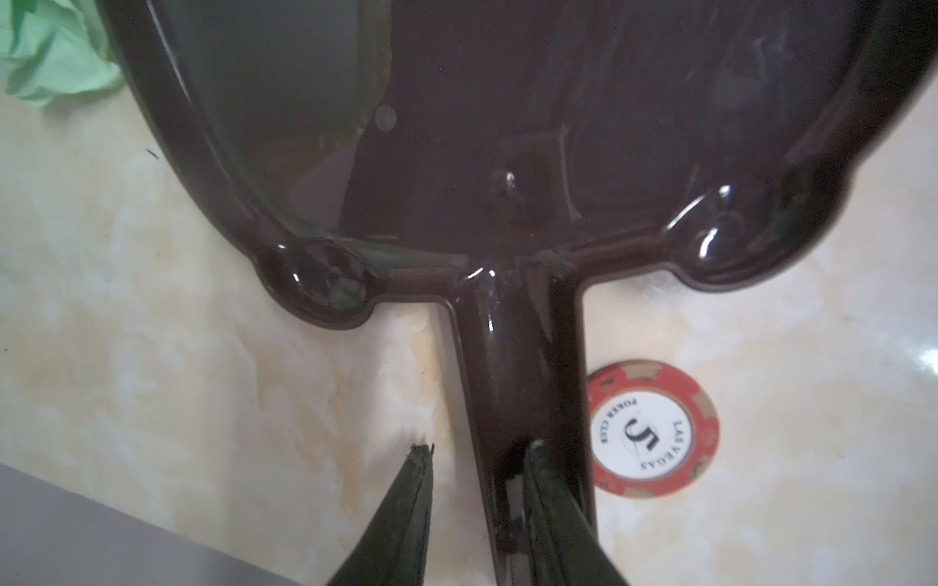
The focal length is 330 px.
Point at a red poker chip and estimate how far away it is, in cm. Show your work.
Pixel: (655, 429)
Endpoints: (590, 431), (719, 425)
Size in pixels = √((719 - 590)² + (431 - 425)²) = 129 px
True size ≈ 3.4 cm
Distance = focal length · true size / size in pixels = 330 · 3.4 / 129 = 8.7 cm
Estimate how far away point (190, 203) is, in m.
0.098
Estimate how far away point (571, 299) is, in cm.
8.2
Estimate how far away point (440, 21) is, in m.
0.076
